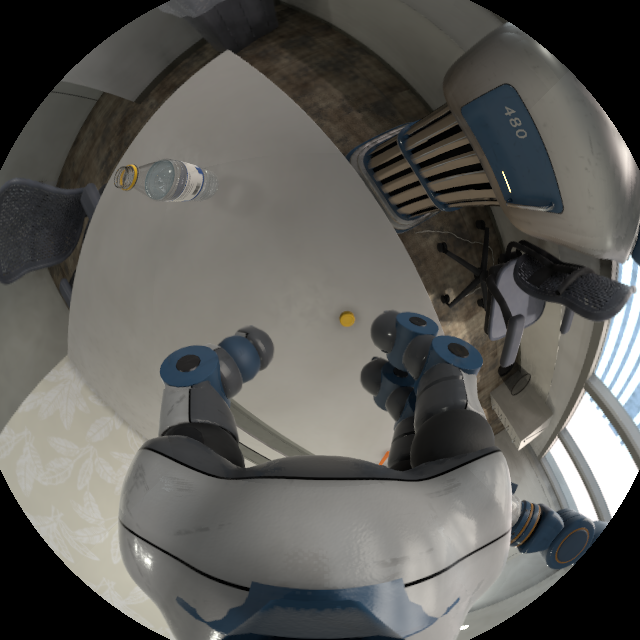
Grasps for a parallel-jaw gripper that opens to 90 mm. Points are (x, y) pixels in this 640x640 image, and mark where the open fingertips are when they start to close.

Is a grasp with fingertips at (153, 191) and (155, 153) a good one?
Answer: No

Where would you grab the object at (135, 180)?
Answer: [[134, 198], [144, 157]]

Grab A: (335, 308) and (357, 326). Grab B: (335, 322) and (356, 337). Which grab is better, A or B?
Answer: A

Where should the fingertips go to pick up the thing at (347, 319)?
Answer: [[334, 320], [359, 314]]

